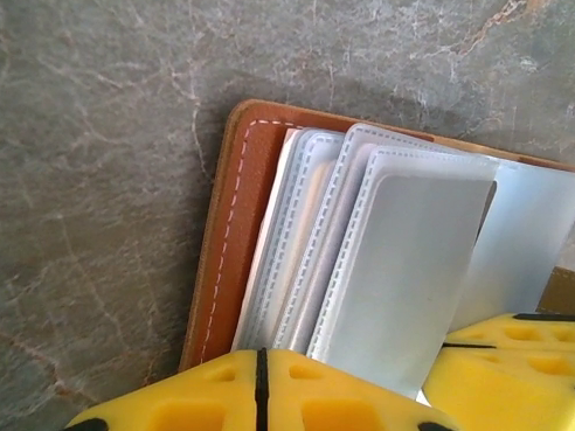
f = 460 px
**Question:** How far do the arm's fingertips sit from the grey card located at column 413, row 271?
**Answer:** 4 centimetres, roughly.

